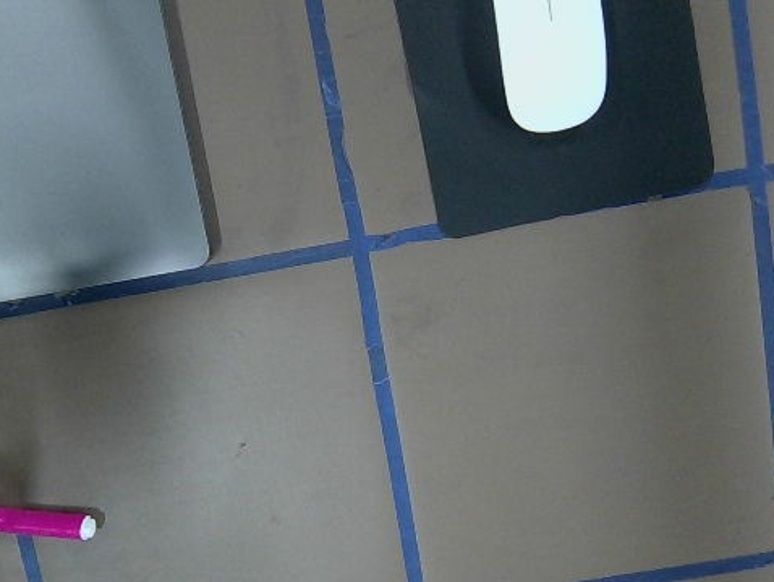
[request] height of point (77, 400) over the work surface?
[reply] 0.0cm
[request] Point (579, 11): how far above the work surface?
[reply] 2.3cm
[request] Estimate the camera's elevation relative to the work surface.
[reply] 45.6cm
